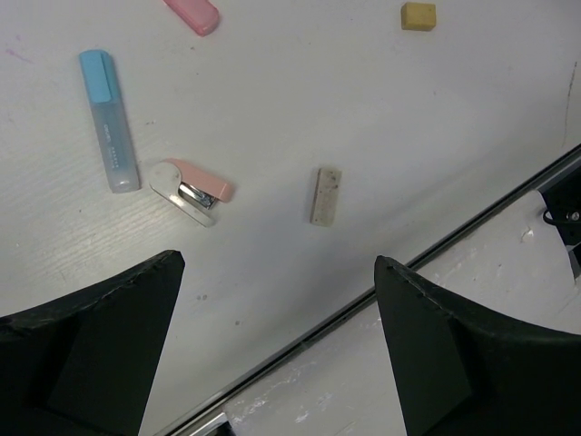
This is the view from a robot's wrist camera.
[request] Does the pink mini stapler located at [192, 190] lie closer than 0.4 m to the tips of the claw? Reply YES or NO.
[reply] YES
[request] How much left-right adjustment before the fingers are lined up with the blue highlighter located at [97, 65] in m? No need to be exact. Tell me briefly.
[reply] Estimate: 0.15 m left.
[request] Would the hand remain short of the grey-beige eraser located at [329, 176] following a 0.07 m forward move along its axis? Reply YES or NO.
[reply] YES
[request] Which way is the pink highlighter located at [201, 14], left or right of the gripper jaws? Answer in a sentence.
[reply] It's left for the pink highlighter located at [201, 14].
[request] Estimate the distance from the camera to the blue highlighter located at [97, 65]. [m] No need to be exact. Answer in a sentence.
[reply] The blue highlighter located at [97, 65] sits about 0.28 m away.
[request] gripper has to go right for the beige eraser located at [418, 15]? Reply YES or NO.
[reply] YES
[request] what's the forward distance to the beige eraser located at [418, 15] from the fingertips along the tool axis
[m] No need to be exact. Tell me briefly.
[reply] About 0.30 m, forward only.
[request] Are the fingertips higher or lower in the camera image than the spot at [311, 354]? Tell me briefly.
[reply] In the camera image, the fingertips appear higher than the spot at [311, 354].
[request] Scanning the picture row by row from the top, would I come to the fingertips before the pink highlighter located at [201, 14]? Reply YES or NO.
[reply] NO.
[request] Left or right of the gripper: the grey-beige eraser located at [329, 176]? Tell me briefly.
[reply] Hmm, right.
